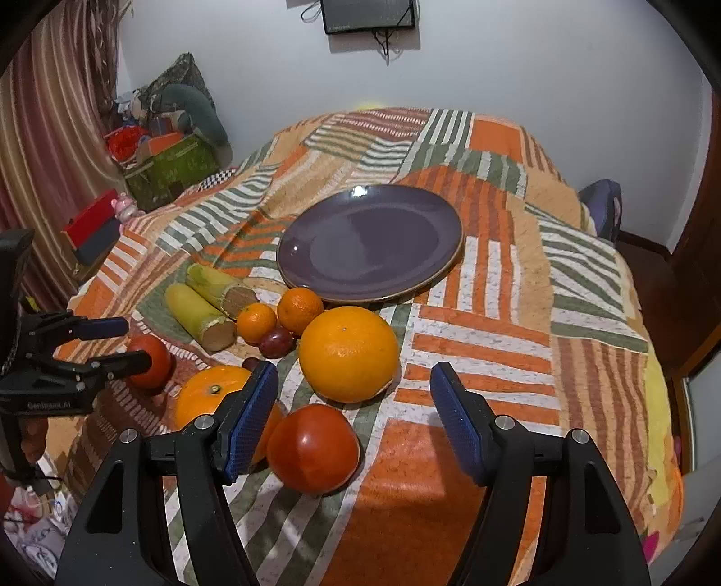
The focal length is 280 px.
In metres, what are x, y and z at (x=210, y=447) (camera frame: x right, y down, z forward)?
(-0.040, 0.042, 0.063)

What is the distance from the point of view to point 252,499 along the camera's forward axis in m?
0.120

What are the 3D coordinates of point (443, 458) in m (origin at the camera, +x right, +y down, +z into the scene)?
(0.051, 0.089, 0.131)

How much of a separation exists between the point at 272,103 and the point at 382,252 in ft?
4.532

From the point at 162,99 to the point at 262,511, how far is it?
71.26 inches

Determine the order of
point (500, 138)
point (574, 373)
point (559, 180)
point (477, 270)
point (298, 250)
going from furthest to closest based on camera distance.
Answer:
point (500, 138), point (559, 180), point (298, 250), point (477, 270), point (574, 373)

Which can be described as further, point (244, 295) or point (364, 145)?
point (364, 145)

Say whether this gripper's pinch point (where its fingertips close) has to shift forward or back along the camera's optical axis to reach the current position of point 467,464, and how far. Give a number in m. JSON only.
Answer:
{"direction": "back", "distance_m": 0.069}

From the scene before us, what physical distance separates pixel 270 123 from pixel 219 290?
1.417 m

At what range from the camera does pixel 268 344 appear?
0.196m

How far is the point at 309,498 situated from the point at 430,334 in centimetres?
13.7

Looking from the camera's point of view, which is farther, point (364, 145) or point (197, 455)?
point (364, 145)

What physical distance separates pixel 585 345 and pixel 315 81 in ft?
4.689

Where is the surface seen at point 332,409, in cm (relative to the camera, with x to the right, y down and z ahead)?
(-1.1, 5.8, 13.9)

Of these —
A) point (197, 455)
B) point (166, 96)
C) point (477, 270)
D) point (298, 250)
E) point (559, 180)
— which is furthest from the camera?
point (166, 96)

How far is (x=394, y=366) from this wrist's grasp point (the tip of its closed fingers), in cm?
3.9

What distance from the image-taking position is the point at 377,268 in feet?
0.828

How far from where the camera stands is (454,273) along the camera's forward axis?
0.227 metres

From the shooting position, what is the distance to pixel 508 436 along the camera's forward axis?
5.8cm

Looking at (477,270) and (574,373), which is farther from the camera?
(477,270)

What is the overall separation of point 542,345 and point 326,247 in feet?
0.736

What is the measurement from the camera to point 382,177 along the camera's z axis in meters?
0.413

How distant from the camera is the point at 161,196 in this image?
1184mm

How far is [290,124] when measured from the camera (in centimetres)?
122.7

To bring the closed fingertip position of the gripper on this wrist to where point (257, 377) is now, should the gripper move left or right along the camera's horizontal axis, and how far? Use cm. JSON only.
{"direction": "left", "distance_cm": 3.6}

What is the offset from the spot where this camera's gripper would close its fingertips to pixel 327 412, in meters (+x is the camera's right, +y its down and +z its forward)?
(-0.014, 0.022, 0.006)

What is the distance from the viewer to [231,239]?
0.328 m
